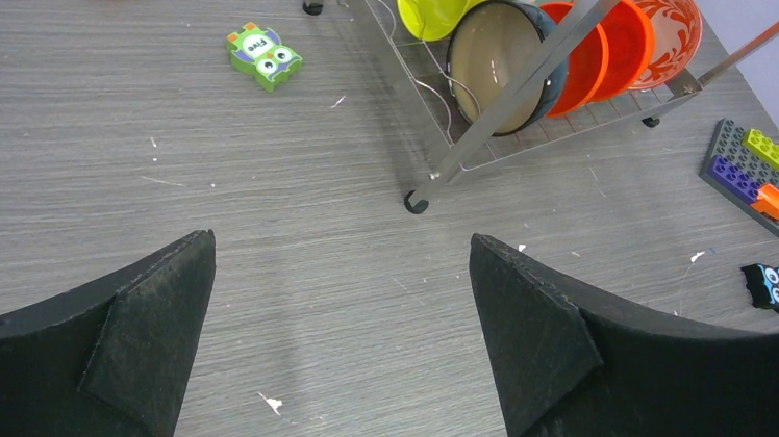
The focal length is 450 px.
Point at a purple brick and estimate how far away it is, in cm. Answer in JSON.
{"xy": [724, 172], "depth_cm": 55.8}
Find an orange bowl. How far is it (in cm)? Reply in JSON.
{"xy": [666, 4], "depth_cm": 49.1}
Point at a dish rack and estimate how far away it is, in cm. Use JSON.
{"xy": [467, 153], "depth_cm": 35.4}
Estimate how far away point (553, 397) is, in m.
0.089
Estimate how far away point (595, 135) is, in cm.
55.2
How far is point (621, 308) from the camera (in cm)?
8.3
